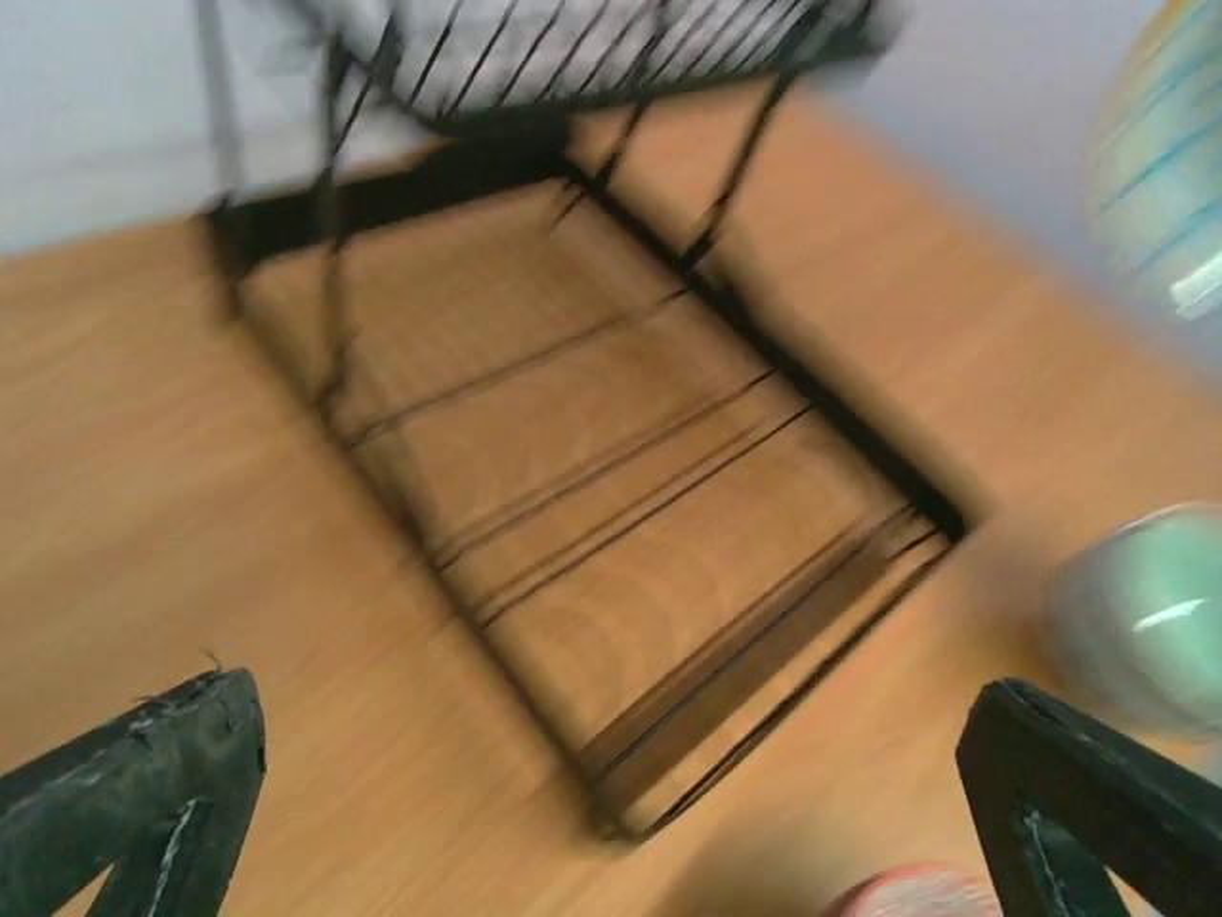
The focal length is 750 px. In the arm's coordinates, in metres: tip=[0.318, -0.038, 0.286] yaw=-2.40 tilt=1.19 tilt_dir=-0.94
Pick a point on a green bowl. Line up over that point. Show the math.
Green bowl: pixel (1146, 621)
Spot straight below the gripper: below the picture
Error right in the picture ≈ 0.348 m
Error up in the picture ≈ 0.162 m
Picture right, in the arm's axes = (cos(yaw), sin(yaw)) = (cos(-2.40), sin(-2.40)) = (-0.737, -0.675)
Picture up, in the arm's axes = (-sin(yaw), cos(yaw)) = (0.675, -0.737)
Move = error right × picture right + error up × picture up = 0.348 × (-0.737, -0.675) + 0.162 × (0.675, -0.737) = (-0.147, -0.354) m
Target = tip + move = (0.318, -0.038) + (-0.147, -0.354) = (0.171, -0.392) m
Length of the move = √((-0.147)² + (-0.354)²) = 0.383 m
Lined up before moving (within 0.02 m)? 0.383 ≥ 0.02, so no
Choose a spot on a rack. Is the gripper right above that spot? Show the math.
Rack: pixel (573, 488)
Spot straight below the gripper: below the picture
Error right in the picture ≈ 0.042 m
Error up in the picture ≈ 0.233 m
Picture right, in the arm's axes = (cos(yaw), sin(yaw)) = (cos(-2.40), sin(-2.40)) = (-0.737, -0.675)
Picture up, in the arm's axes = (-sin(yaw), cos(yaw)) = (0.675, -0.737)
Move = error right × picture right + error up × picture up = 0.042 × (-0.737, -0.675) + 0.233 × (0.675, -0.737) = (0.126, -0.200) m
Target = tip + move = (0.318, -0.038) + (0.126, -0.200) = (0.444, -0.238) m
Length of the move = √(0.126² + (-0.200)²) = 0.236 m
Lined up (within 0.02 m)? 0.236 ≥ 0.02, so no
